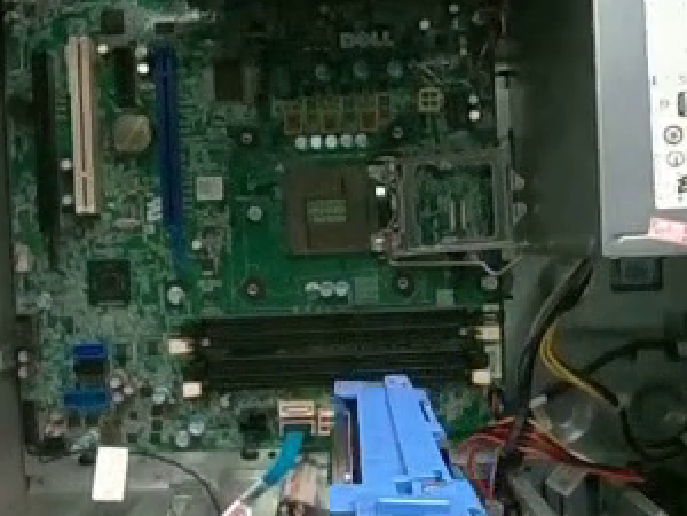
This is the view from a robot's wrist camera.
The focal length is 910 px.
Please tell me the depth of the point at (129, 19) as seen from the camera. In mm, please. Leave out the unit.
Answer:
456
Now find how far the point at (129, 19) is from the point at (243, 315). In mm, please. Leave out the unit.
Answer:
160
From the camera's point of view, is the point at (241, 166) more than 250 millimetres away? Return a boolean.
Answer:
true
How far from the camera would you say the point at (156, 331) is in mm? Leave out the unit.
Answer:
458
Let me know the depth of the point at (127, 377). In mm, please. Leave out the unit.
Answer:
458
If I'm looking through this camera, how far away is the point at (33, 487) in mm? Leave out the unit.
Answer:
466
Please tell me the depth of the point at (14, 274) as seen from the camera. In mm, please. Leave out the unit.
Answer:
459
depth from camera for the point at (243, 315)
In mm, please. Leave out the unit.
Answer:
458
